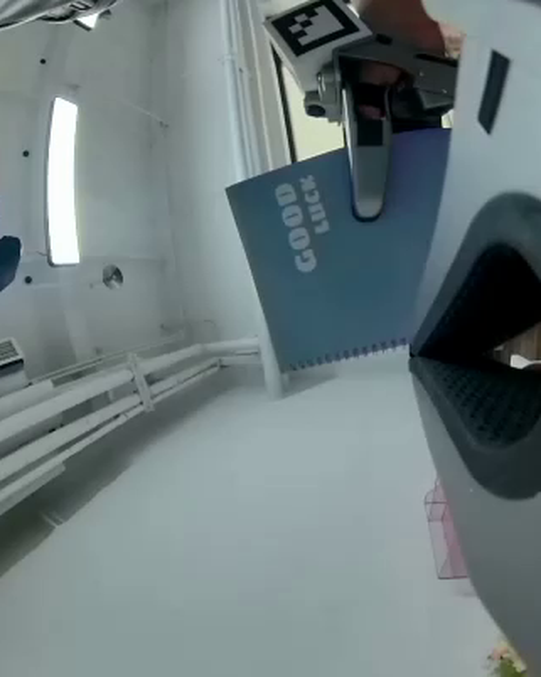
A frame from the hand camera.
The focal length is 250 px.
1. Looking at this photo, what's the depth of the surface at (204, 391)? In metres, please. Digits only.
2.42
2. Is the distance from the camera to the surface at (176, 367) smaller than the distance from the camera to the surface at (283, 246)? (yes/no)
no
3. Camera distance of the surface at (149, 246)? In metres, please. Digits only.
2.34
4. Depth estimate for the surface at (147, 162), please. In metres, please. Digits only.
2.28
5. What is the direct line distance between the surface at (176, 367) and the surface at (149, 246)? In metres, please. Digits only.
1.24
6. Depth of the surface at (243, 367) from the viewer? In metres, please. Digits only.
2.40
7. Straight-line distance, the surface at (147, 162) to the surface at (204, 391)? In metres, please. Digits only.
2.44
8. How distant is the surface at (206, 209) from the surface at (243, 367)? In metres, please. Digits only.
1.52
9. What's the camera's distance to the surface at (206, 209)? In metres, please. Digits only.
2.24
